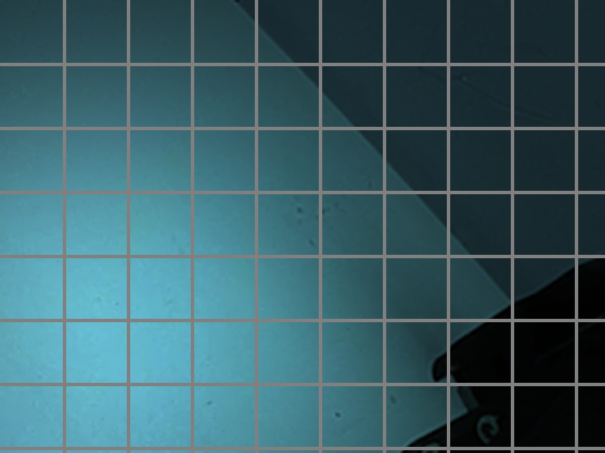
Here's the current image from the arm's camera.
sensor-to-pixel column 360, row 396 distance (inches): 22.1
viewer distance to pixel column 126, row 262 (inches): 20.6
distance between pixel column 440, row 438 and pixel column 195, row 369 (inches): 13.9
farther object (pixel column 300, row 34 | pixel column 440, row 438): pixel column 300, row 34
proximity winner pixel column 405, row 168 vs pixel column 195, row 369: pixel column 195, row 369
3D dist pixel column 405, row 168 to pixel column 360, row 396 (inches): 11.5
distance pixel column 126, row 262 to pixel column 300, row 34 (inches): 15.2
